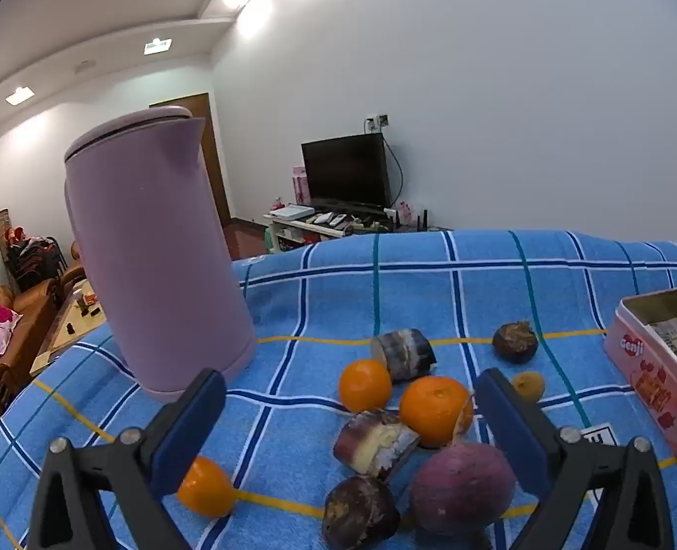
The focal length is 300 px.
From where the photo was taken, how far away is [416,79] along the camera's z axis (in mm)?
1336

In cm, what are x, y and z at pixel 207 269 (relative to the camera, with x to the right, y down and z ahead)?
(-10.4, -0.5, 22.3)

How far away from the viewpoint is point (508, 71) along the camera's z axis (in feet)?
3.11

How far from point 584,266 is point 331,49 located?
2.16 meters

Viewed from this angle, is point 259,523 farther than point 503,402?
Yes

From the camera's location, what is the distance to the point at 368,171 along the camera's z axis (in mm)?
1699

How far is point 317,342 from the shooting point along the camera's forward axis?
0.894 ft

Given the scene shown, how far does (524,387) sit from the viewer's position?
16.4 cm

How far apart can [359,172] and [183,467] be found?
1.83 meters

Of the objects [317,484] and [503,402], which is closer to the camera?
[503,402]

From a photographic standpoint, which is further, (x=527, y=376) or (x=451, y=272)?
(x=451, y=272)

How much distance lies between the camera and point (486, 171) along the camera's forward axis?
1263 mm

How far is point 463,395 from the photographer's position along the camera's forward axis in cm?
15.8

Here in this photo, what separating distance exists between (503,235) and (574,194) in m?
1.08

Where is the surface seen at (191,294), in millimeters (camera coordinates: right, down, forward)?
(-113, 14, 211)

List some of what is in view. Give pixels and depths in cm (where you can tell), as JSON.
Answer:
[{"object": "blue checked cloth", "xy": [338, 289], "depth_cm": 30.5}, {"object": "round purple fruit", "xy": [461, 487], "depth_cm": 9.3}, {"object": "tall lilac jug", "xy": [156, 254], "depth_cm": 18.6}, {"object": "small yellow fruit", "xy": [528, 385], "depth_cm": 16.3}, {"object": "tin", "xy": [667, 392]}]

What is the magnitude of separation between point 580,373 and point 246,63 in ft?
12.03

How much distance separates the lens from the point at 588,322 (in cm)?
22.2
